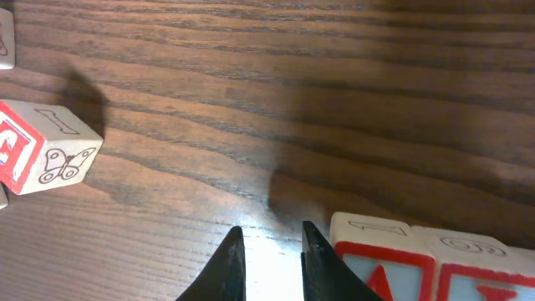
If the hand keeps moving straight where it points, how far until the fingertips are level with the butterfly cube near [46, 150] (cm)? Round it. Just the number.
3

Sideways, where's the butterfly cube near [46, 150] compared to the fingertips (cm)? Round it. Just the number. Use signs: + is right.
-9

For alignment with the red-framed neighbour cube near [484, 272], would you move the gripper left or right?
right

